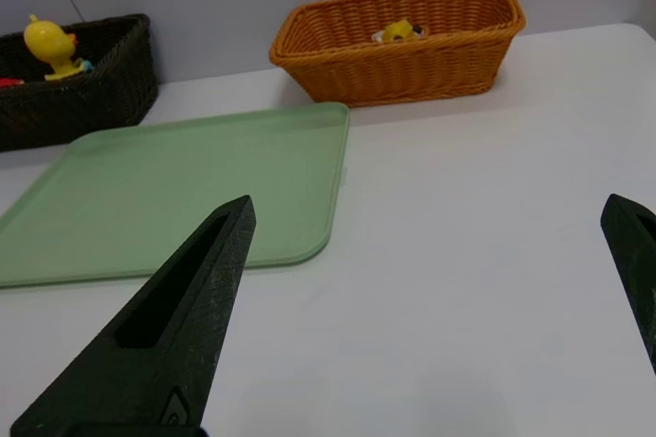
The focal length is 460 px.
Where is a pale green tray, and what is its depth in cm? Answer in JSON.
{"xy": [146, 185], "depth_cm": 50.8}
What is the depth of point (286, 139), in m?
0.534
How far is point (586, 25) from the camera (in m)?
0.642
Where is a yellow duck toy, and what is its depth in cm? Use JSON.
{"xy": [50, 44], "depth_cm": 60.7}
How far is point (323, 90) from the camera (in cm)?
54.6
